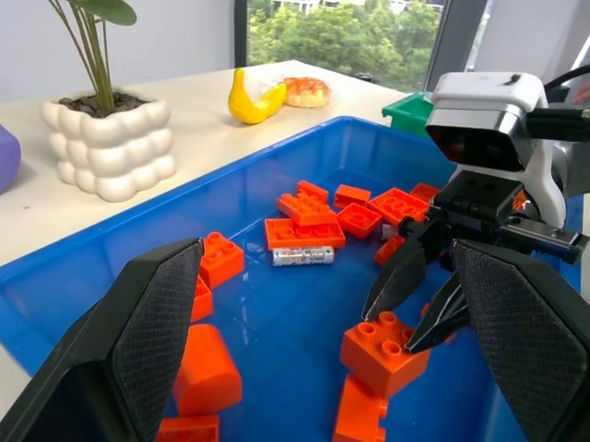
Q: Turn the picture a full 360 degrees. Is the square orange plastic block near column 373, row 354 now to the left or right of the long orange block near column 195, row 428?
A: right
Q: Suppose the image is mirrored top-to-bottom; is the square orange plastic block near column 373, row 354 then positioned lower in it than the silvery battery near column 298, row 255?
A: no
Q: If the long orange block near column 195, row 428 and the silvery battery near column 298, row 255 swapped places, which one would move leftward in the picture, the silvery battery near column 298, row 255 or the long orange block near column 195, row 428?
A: the silvery battery
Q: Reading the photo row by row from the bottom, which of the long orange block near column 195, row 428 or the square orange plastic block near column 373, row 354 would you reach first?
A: the long orange block
